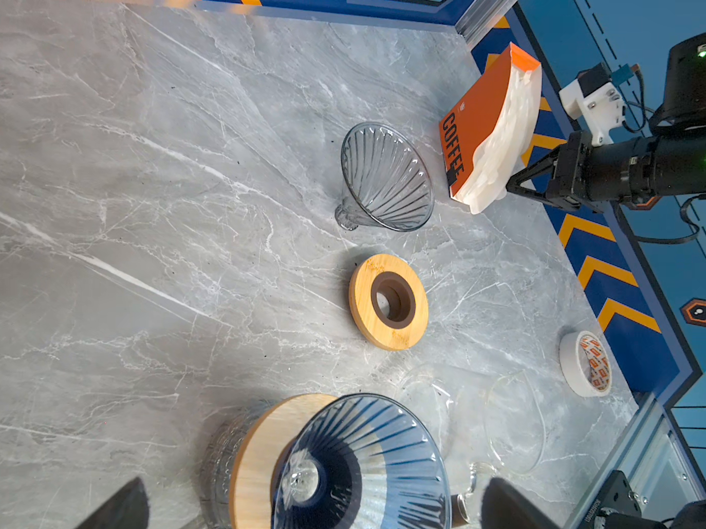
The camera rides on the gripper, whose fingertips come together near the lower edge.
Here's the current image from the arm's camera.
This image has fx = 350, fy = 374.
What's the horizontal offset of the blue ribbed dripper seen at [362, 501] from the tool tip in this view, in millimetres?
29 millimetres right
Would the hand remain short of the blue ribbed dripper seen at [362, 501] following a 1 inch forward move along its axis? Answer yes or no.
yes
